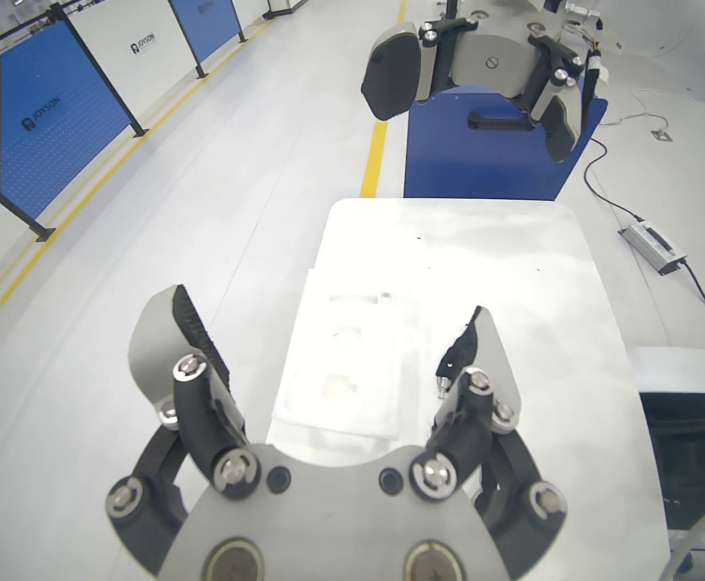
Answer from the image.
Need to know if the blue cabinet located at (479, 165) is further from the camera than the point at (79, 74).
no
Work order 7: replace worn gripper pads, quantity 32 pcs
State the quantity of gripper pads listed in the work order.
32 pcs
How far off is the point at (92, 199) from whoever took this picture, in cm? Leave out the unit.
213.3
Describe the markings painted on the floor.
The floor is marked with straight yellow lines.
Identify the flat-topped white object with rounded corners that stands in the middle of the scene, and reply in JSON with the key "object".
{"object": "table"}
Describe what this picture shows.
A robot gripper reaches over a white table holding a pale tray-like block with recesses, with another gripper at the top and partition panels along the left of a light-floored room.
